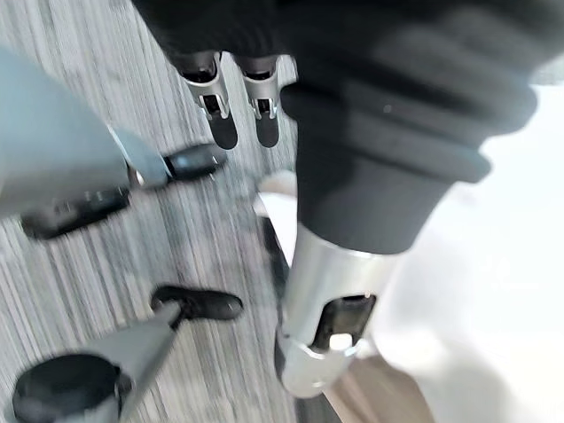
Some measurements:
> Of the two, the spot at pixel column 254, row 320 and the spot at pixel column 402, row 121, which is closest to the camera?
the spot at pixel column 402, row 121
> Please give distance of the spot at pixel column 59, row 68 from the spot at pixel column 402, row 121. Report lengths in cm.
73.6 cm
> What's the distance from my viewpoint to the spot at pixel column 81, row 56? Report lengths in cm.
55.8 cm
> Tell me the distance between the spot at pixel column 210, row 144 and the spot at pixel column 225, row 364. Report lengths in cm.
53.3 cm
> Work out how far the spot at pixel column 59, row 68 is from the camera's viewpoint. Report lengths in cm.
55.5 cm
